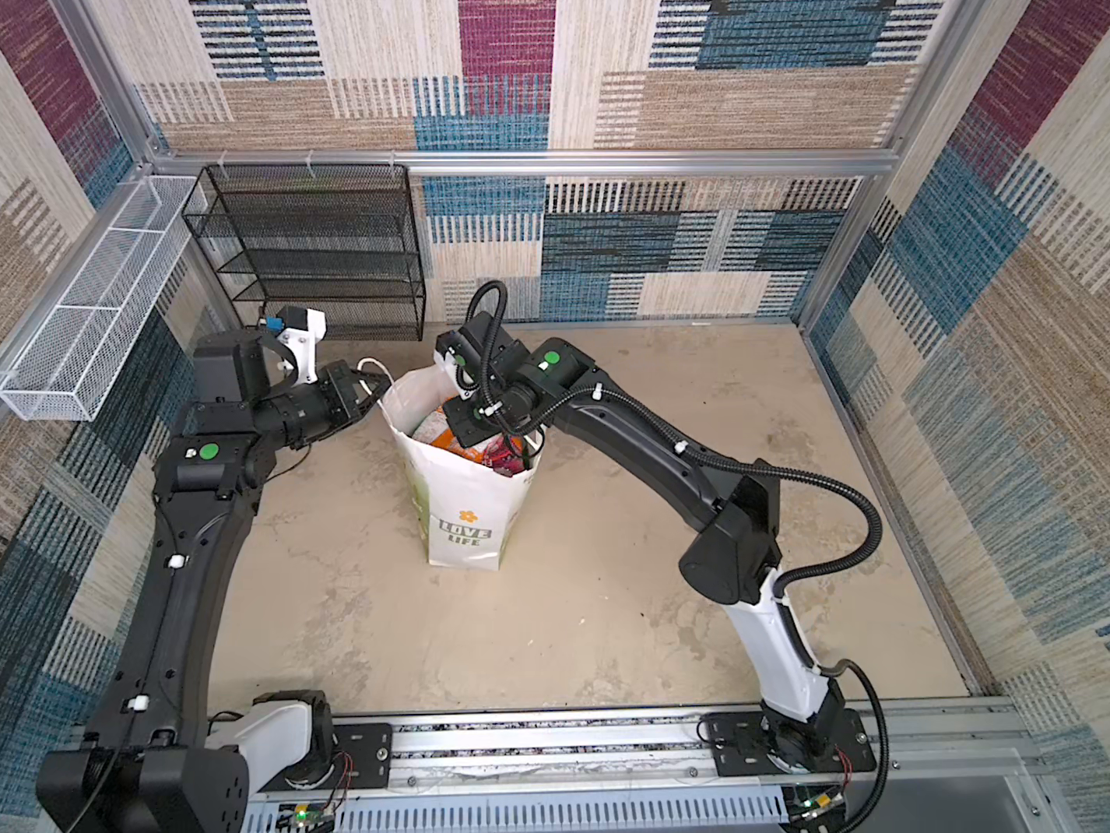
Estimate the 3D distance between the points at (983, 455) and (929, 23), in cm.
62.2
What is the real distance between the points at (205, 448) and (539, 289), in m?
0.829
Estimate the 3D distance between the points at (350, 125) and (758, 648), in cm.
90.9
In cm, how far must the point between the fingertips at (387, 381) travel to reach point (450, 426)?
9.9
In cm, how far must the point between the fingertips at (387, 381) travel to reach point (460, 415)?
10.1
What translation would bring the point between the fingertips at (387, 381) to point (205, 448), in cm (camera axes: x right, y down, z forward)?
-11.1, 5.8, -21.9
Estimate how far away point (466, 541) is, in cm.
82.4
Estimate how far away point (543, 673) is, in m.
0.818
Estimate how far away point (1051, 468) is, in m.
0.722
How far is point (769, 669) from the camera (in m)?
0.634
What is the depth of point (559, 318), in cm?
127.6
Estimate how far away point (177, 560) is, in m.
0.444
